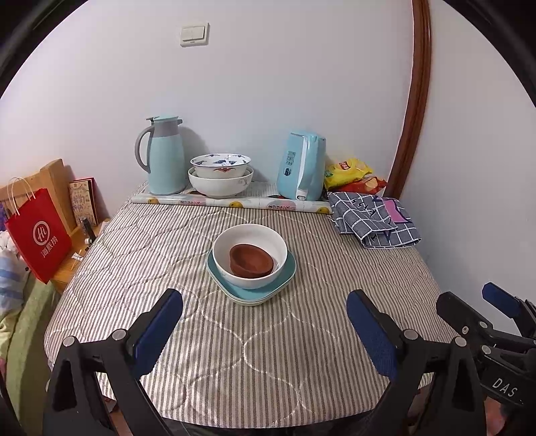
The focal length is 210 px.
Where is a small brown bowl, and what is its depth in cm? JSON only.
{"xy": [250, 261], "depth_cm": 33.8}
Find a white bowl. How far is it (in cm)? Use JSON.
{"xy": [249, 235], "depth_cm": 37.4}
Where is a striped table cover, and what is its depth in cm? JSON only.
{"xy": [207, 335], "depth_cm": 28.0}
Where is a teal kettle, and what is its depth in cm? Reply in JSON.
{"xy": [303, 166], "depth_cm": 53.1}
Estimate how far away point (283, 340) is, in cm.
28.8
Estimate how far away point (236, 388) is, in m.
0.220
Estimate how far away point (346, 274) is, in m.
0.409
